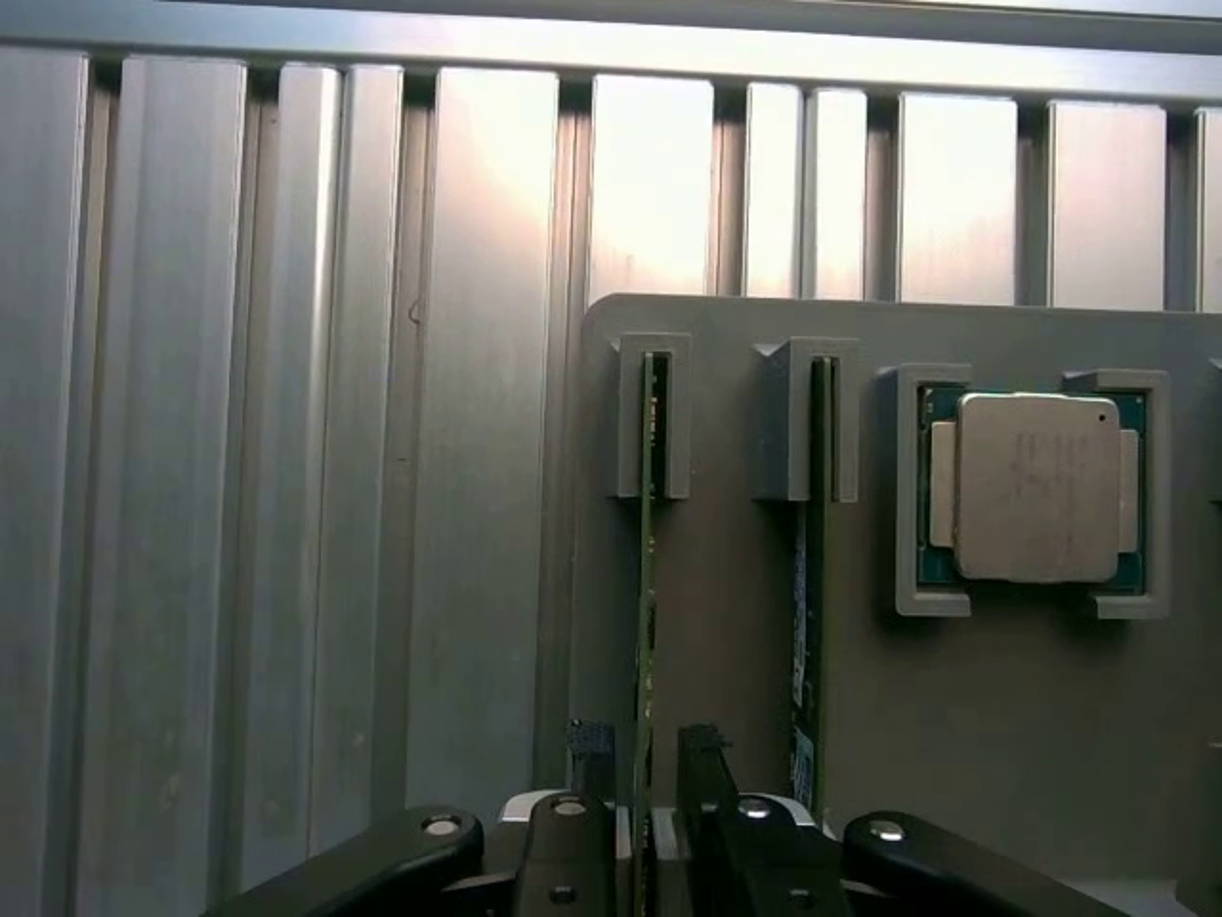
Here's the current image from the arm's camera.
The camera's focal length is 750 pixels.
[request] Let's figure out how wide the silver processor chip is.
[reply] Close to 4cm.
[request] In terms of distance to the camera, which is greater: the gray holder or the ram?
[reply] Looks like the gray holder.
[request] Estimate the distance that separates the silver processor chip at [1041, 488] and the ram at [648, 518].
[reply] Looks like 9cm.
